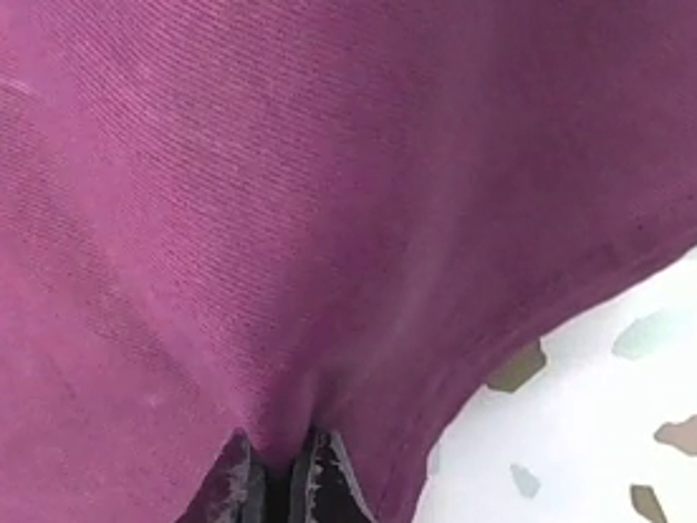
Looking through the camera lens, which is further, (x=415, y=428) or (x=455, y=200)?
(x=415, y=428)

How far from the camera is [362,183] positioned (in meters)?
0.121

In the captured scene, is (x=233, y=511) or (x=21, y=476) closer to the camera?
(x=233, y=511)

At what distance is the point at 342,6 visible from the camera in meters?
0.112

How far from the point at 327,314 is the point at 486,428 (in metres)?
0.086

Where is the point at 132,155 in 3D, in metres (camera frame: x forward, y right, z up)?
(0.123, -0.027, 0.013)

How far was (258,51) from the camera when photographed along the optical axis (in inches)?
4.43

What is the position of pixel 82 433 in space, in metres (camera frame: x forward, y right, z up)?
(0.188, -0.051, -0.033)

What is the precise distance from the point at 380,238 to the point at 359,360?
0.073 ft

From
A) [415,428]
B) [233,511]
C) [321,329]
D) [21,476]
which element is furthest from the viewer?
[21,476]

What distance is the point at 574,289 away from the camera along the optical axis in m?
0.173

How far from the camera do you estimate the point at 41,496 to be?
195mm

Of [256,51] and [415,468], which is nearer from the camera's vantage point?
[256,51]

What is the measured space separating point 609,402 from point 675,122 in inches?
2.33

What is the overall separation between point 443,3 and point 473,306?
0.204 ft

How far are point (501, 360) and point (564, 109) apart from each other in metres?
0.050

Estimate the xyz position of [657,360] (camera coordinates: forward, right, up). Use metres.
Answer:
(0.184, 0.058, -0.018)

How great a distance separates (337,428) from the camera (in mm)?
145

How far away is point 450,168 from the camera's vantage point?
137mm

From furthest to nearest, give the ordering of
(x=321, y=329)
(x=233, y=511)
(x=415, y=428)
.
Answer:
(x=415, y=428)
(x=321, y=329)
(x=233, y=511)

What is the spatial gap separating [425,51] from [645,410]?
0.100 meters

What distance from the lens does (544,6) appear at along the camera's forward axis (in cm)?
14.2

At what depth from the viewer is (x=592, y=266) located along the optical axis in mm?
171
